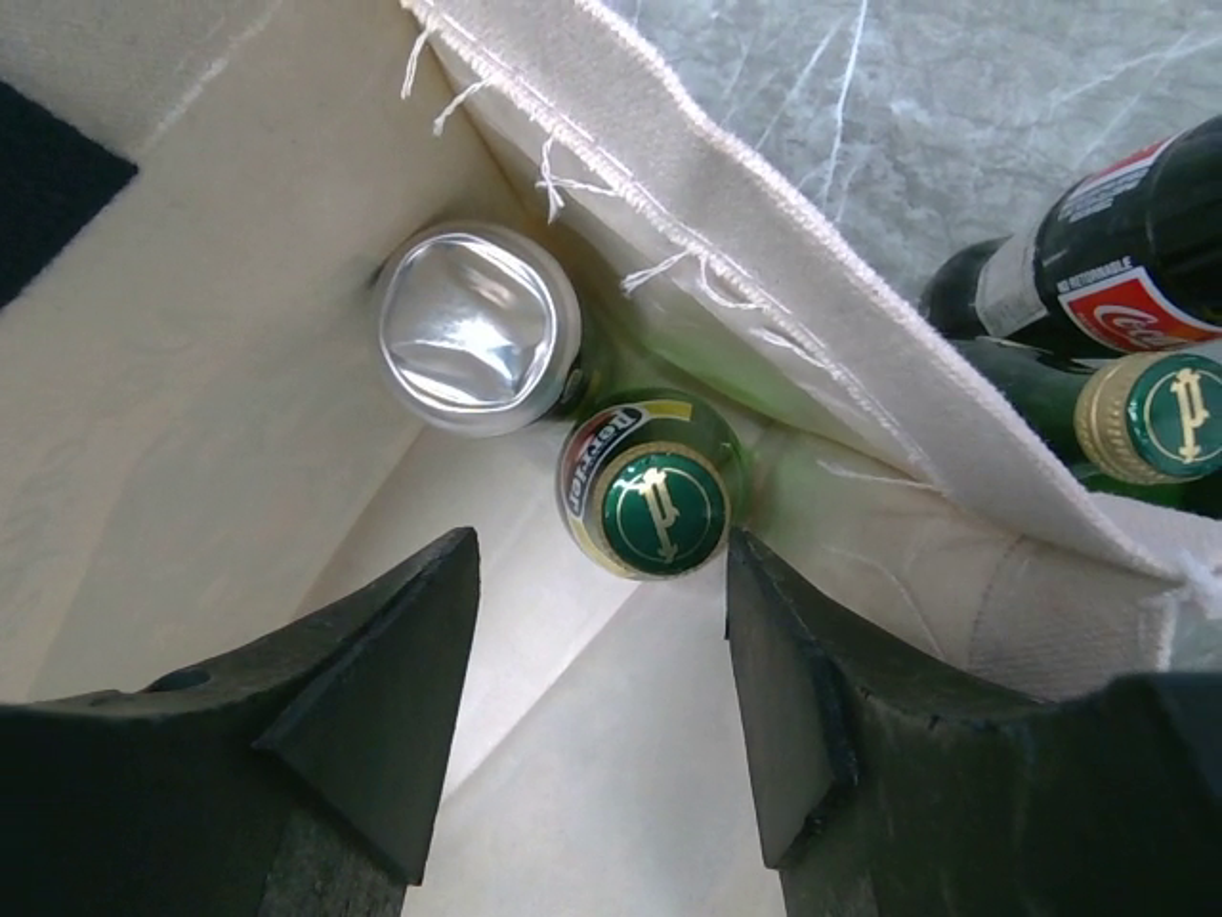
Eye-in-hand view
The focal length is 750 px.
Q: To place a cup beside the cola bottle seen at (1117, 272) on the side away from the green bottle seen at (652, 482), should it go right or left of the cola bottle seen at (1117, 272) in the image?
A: right
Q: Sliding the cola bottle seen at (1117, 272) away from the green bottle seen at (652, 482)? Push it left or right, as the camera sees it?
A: right
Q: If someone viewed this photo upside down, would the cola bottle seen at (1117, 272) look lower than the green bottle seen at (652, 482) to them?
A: yes
